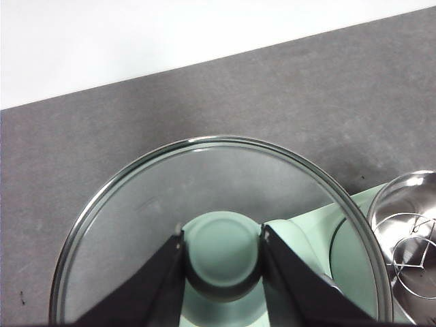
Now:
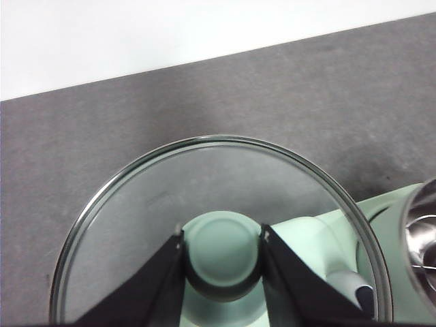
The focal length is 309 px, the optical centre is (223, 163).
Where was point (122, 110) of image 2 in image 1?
[97, 120]
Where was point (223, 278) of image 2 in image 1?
moved
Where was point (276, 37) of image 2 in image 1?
[250, 43]
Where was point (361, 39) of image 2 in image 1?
[335, 42]
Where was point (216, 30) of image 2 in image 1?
[189, 37]
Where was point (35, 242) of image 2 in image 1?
[9, 259]
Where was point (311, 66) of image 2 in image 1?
[286, 70]
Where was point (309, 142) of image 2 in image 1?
[285, 146]
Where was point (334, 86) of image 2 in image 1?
[309, 89]
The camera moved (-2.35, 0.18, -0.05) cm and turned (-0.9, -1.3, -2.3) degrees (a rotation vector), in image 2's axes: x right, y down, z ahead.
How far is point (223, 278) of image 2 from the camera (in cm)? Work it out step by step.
Match in image 1: it moved, so can't triangulate
Depth by eye ≈ 10.3 cm
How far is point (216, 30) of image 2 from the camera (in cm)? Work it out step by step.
Match in image 1: (189, 37)
Lens distortion: small
Without the rotation = (189, 37) rotated by (0.9, 1.3, 2.3) degrees = (201, 30)
Parallax in x = 201 - 216 = -15 px
Pixels from centre = 201 - 223 = -22 px
Depth = (focal length * move right - pixels from centre * move ahead) / parallax = (309 * (-2.35) - (-22) * (-0.05)) / (-15) = (-726.15 - 1.1) / (-15) = -727.25 / (-15) = 48.5 cm
